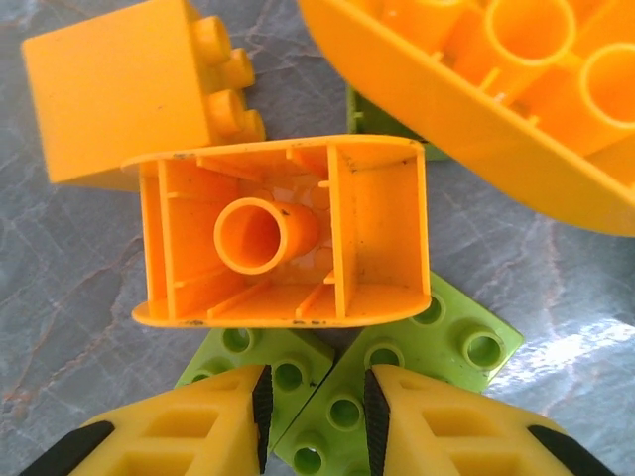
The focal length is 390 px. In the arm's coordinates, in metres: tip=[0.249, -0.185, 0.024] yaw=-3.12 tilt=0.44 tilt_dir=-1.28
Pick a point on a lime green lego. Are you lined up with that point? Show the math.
Lime green lego: pixel (457, 344)
Going straight down, the gripper lands at: (320, 376)
Error right in the image ≈ 0.034 m
Error up in the image ≈ 0.008 m
Image right, in the arm's axes = (cos(yaw), sin(yaw)) = (cos(-3.12), sin(-3.12)) = (-1.000, -0.022)
Image up, in the arm's axes = (-sin(yaw), cos(yaw)) = (0.022, -1.000)
Move = error right × image right + error up × image up = 0.034 × (-1.000, -0.022) + 0.008 × (0.022, -1.000) = (-0.034, -0.009) m
Target = tip + move = (0.249, -0.185) + (-0.034, -0.009) = (0.215, -0.194) m
Length of the move = √((-0.034)² + (-0.009)²) = 0.035 m
Lined up (within 0.02 m)? 0.035 ≥ 0.02, so no
